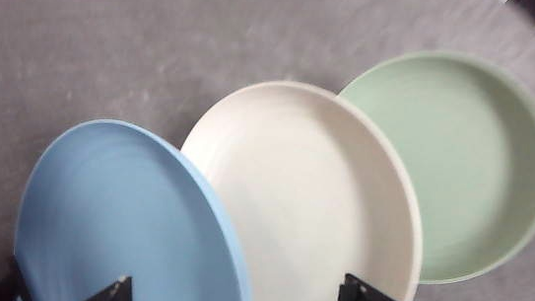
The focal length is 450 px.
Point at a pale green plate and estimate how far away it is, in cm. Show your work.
Location: (463, 125)
Edge pixels: (420, 53), (507, 258)
Span in the image = √((507 − 420)² + (258 − 53)²) = 223 px
Real span ≈ 18.3 cm
Distance from the camera = focal length × real span ÷ span in the image = 450 × 18.3 ÷ 223 = 36.9 cm
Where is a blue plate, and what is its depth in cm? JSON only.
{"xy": [115, 204], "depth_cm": 28.3}
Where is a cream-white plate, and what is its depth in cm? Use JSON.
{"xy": [310, 182], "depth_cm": 31.4}
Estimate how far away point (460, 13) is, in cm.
73.4
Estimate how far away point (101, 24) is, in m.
0.492
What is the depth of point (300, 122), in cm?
30.9
